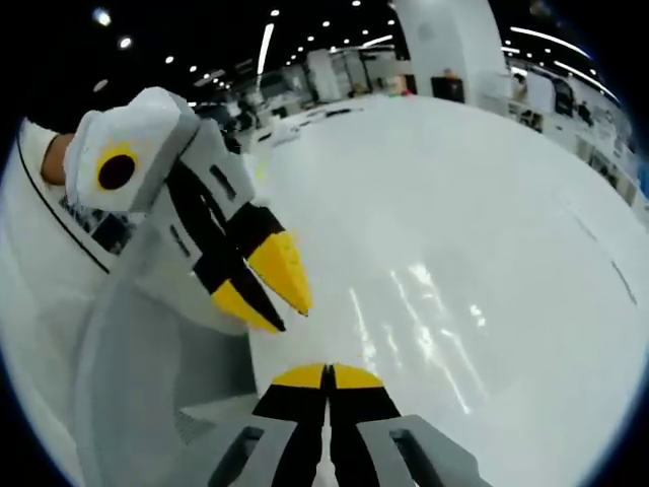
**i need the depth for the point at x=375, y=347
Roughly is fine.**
Along the camera's viewing axis, the point at x=375, y=347 is 7in out.

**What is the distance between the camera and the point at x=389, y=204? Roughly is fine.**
Seen from the camera, the point at x=389, y=204 lies at a depth of 12in.

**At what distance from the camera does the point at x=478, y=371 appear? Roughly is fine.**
The depth at the point at x=478, y=371 is 5in.

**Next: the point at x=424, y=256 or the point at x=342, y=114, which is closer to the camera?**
Of the point at x=424, y=256 and the point at x=342, y=114, the one in front from the camera's view is the point at x=424, y=256.

